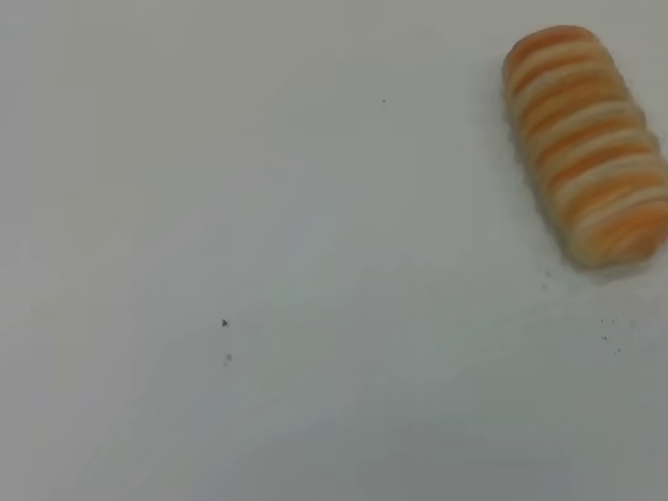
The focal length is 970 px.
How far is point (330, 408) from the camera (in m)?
0.481
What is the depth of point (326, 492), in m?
0.462
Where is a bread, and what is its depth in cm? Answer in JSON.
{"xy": [592, 145], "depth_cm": 47.1}
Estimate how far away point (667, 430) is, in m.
0.463
